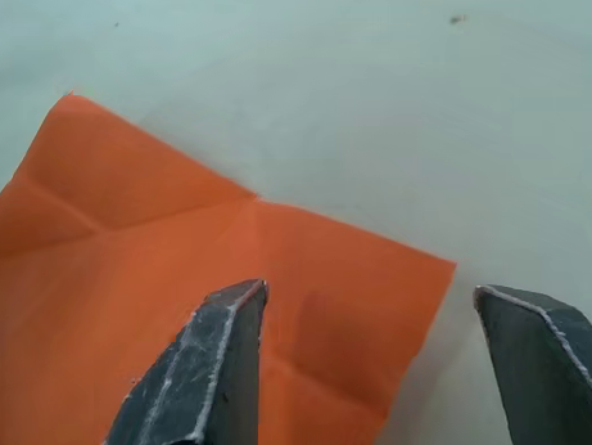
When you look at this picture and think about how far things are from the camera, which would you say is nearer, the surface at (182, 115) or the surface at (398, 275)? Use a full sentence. Looking at the surface at (182, 115) and the surface at (398, 275), the camera sits closer to the surface at (398, 275).
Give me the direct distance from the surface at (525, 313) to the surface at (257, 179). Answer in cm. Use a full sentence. The estimated distance from the surface at (257, 179) to the surface at (525, 313) is 10.9 cm.
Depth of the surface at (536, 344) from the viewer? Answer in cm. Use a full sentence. The estimated depth of the surface at (536, 344) from the camera is 7.3 cm.
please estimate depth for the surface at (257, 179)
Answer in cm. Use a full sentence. The depth of the surface at (257, 179) is 17.0 cm.
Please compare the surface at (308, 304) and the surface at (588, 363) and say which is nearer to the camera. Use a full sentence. Checking the surface at (308, 304) against the surface at (588, 363), the one with less depth is the surface at (588, 363).
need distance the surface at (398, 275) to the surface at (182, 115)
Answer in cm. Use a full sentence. The real-world distance between the surface at (398, 275) and the surface at (182, 115) is approximately 11.5 cm.
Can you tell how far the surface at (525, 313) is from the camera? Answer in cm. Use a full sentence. The surface at (525, 313) has a depth from the camera of 7.7 cm.
